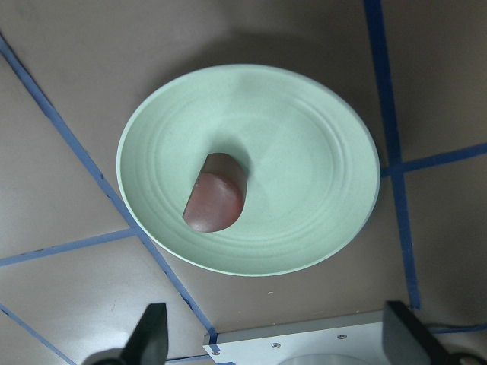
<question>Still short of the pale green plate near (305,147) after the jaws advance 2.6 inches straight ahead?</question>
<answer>yes</answer>
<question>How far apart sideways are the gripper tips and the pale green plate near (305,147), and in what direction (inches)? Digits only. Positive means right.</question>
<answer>+1.3</answer>
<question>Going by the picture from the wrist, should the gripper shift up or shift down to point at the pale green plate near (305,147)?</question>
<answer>up</answer>
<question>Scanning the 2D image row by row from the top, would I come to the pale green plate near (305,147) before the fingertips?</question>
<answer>yes</answer>
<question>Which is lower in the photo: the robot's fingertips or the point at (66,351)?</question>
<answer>the point at (66,351)</answer>
